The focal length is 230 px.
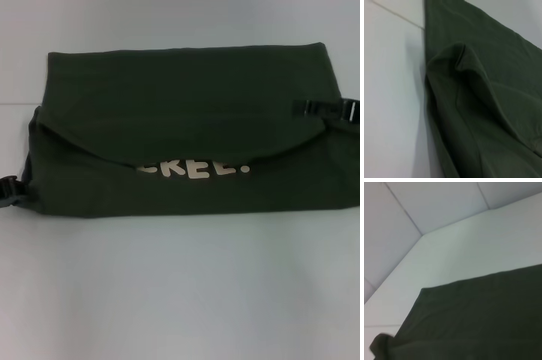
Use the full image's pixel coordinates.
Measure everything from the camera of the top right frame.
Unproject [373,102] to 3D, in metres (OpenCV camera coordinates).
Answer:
(-0.074, 0.013, 0.206)

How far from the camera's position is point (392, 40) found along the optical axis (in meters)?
0.266

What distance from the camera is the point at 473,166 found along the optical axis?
21.1cm

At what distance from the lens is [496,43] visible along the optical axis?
43.2 cm

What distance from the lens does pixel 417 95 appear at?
24.6 centimetres

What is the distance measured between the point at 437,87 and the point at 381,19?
109mm

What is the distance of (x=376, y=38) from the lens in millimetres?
252

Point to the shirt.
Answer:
(491, 92)

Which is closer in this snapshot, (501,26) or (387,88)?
(387,88)

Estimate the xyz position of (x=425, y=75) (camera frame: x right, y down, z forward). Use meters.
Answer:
(-0.034, -0.017, 0.271)

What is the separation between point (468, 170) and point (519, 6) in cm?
58.3

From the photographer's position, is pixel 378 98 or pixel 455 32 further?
pixel 455 32

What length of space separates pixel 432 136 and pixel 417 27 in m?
0.159

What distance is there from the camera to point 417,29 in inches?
12.19

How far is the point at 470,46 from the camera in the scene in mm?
366

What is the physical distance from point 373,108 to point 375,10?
0.137 meters

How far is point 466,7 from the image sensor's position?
43.0cm
